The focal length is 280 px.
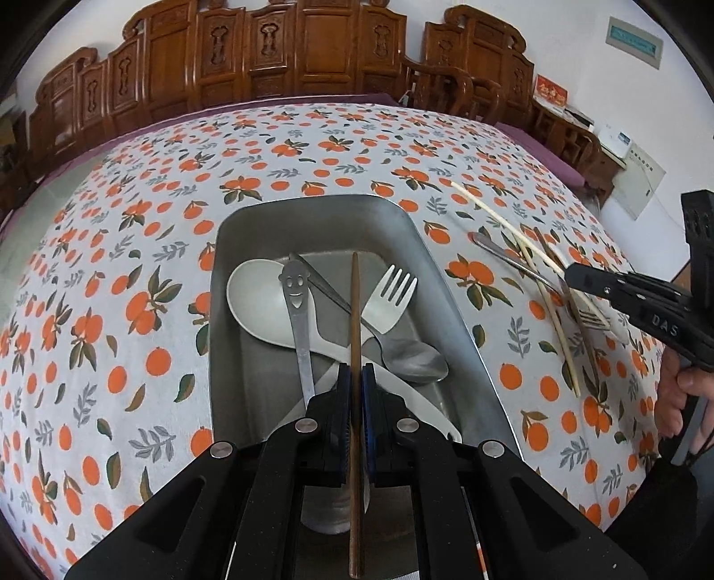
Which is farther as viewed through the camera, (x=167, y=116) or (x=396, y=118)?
(x=167, y=116)

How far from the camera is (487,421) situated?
117 millimetres

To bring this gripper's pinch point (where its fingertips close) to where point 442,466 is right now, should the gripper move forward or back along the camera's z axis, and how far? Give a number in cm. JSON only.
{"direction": "back", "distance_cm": 7.3}

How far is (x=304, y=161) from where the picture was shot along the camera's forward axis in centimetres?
30.6

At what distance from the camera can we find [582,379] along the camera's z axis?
6.83 inches

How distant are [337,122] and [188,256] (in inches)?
14.46

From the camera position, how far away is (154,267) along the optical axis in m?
0.192

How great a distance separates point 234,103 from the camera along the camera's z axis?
33.42 inches

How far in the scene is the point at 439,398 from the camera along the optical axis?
0.158 m

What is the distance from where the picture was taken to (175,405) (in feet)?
0.443

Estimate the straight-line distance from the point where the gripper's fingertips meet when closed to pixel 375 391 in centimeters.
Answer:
3.4

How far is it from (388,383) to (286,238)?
4.78 inches

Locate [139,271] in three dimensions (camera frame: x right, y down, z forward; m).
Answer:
(-0.194, -0.028, 0.188)

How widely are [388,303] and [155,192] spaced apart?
320 millimetres

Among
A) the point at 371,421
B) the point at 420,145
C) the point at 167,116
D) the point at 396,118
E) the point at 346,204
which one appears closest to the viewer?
the point at 371,421

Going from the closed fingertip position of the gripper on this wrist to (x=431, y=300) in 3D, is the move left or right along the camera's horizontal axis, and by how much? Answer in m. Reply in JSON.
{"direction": "right", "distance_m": 0.045}

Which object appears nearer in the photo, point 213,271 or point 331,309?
point 213,271

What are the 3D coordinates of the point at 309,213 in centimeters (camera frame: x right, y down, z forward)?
(-3.2, -6.2, 18.0)

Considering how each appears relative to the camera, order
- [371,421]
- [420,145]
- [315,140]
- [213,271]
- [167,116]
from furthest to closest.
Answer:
1. [167,116]
2. [420,145]
3. [315,140]
4. [213,271]
5. [371,421]

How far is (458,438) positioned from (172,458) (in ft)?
0.549

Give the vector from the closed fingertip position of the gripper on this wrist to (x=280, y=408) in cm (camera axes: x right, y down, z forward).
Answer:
(-4.3, 2.4, 1.2)

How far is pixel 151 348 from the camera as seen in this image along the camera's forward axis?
15.2 centimetres

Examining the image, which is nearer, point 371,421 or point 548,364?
point 371,421

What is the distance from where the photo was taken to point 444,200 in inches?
11.28

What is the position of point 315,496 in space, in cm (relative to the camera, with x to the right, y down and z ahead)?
(-2.0, 9.3, 10.7)

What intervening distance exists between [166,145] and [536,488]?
595 millimetres

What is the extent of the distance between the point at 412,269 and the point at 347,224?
5.8cm
